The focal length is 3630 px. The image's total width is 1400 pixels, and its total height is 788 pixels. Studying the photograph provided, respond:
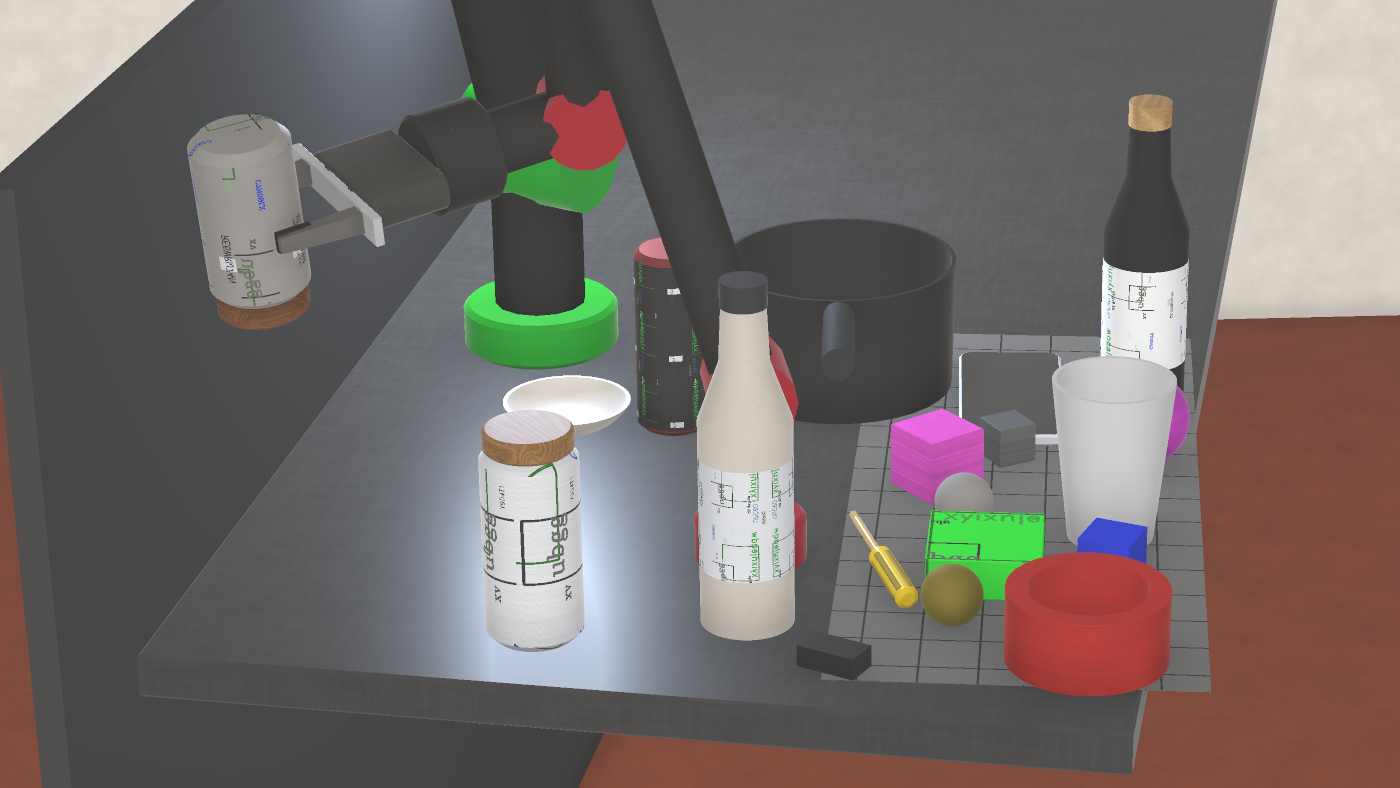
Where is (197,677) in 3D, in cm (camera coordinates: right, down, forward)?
(-31.4, 17.7, 227.0)

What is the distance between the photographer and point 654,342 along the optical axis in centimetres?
254.7

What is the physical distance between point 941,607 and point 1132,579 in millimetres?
120

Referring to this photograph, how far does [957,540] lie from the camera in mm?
2341

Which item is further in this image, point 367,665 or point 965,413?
point 965,413

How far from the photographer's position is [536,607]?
7.379 ft

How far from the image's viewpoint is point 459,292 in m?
2.842

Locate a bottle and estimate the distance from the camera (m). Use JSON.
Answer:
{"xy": [745, 476], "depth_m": 2.233}

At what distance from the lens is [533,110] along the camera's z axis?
7.592 feet

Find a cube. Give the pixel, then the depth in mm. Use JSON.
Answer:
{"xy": [934, 451], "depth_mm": 2444}

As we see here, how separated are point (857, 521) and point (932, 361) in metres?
0.228

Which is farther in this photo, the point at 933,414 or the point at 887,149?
the point at 887,149

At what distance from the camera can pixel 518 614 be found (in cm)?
225.2

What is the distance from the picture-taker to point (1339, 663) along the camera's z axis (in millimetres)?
4010

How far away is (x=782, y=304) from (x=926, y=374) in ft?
0.399

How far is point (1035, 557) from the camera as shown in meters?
2.316

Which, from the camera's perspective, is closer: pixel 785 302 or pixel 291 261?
pixel 291 261

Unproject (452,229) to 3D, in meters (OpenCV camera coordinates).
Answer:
(-0.215, -0.143, 3.146)

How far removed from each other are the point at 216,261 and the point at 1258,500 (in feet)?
7.835
